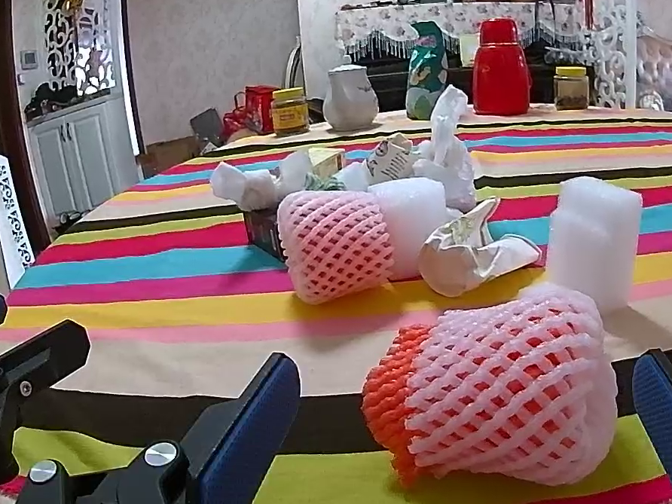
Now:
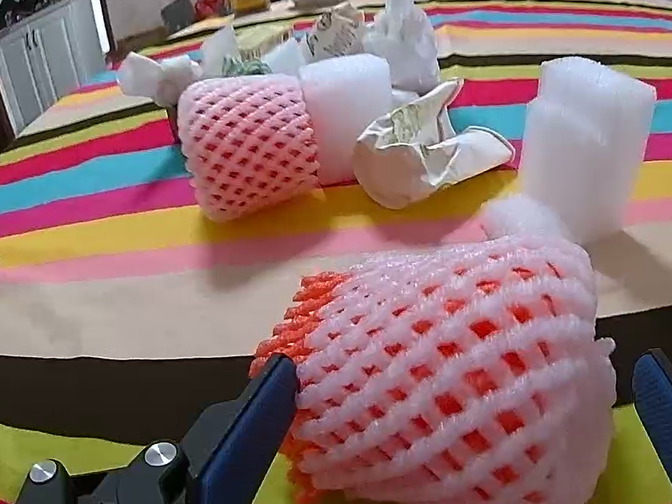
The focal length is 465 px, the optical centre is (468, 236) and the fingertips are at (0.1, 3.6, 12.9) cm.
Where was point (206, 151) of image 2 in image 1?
[309, 246]
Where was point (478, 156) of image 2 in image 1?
[514, 256]
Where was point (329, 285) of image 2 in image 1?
[421, 331]
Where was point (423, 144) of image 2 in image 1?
[473, 246]
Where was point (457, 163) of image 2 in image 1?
[499, 261]
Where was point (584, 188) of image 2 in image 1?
[596, 276]
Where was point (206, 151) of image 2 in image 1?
[310, 245]
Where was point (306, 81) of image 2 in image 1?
[380, 197]
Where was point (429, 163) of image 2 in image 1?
[479, 260]
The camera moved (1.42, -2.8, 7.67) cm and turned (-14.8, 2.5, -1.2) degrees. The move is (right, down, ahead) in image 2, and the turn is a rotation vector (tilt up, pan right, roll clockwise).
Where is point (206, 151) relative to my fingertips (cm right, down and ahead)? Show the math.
Match in image 1: (309, 246)
Lens distortion: too large to triangulate
Depth ≈ 20.9 cm
Right of the camera ≈ -13.5 cm
Down from the camera ≈ -4.4 cm
Offset = (right, down, depth) - fingertips = (-13.5, -4.4, 20.9) - (0.1, 3.6, 12.9) = (-13.6, -8.0, 8.0) cm
Between the fingers? no
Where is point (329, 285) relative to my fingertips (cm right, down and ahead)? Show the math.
Match in image 1: (421, 331)
Lens distortion: small
Without the rotation = (421, 331) rotated by (14.8, -2.5, 1.2) degrees = (401, 209)
Parallax in y = 209 - 285 = -76 px
Pixels from centre = 209 - 236 = -27 px
Depth = (focal length · move down - pixels from centre · move ahead) / parallax = (465 · (-2.8) - (-27) · 7.67) / (-76) = (-1302 - (-207.09)) / (-76) = -1094.91 / (-76) = 14.4 cm
Right of the camera ≈ -4.4 cm
Down from the camera ≈ 1.6 cm
Offset = (right, down, depth) - fingertips = (-4.4, 1.6, 14.4) - (0.1, 3.6, 12.9) = (-4.5, -2.0, 1.5) cm
Between the fingers? no
